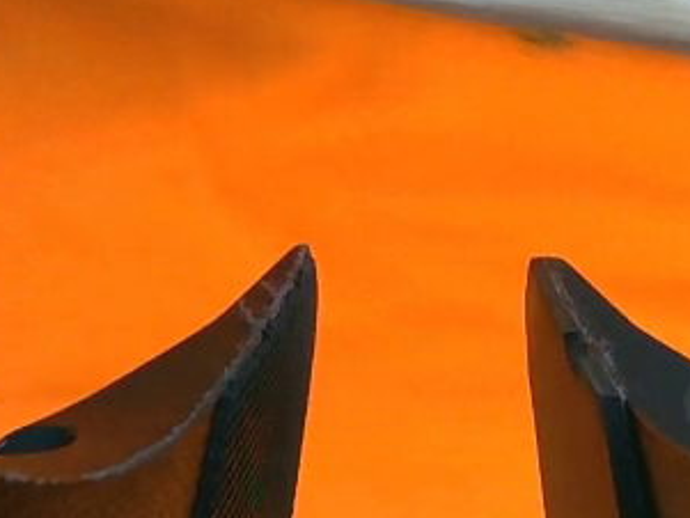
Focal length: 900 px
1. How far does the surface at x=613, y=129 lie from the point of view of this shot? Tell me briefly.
Looks like 22.2 cm.
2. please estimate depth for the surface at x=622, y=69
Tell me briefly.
That's 21.2 cm.
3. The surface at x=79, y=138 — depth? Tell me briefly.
Close to 18.3 cm.
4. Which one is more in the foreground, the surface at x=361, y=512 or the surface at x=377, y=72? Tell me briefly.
The closer one is the surface at x=377, y=72.
